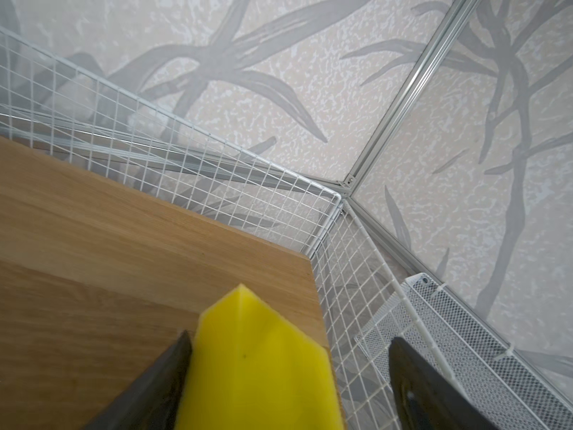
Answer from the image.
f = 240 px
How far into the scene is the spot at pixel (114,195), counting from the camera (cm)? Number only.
18.5
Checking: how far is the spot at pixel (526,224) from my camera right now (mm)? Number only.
408
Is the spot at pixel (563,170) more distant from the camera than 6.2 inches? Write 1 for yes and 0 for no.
1
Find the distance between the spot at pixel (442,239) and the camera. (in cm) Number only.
50.0
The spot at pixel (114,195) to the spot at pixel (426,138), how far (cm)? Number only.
57.8
